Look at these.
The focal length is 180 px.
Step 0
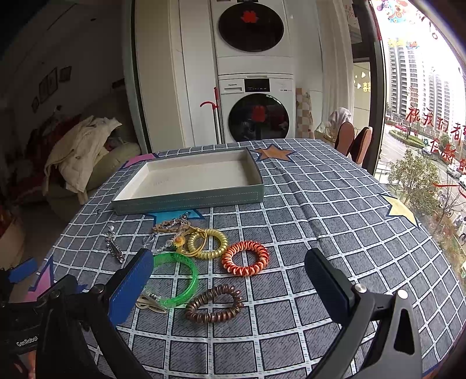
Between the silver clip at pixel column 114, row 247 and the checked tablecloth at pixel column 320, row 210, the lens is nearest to the silver clip.
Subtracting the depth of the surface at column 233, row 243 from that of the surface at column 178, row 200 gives 2.4 inches.
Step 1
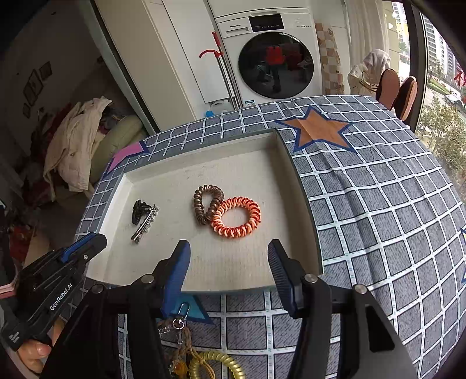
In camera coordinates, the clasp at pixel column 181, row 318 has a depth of 5.9 inches.
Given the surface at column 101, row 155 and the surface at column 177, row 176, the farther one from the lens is the surface at column 101, row 155.
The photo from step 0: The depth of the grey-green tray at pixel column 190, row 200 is 12.0 inches.
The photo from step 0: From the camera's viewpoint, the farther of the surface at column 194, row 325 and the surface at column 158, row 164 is the surface at column 158, row 164.
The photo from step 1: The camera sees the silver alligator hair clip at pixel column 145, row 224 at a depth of 9.5 inches.
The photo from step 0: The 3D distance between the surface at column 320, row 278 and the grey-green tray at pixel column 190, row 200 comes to 10.2 inches.
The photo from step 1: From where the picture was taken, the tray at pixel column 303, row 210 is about 6.8 inches away.
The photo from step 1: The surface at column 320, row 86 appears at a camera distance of 38.1 inches.
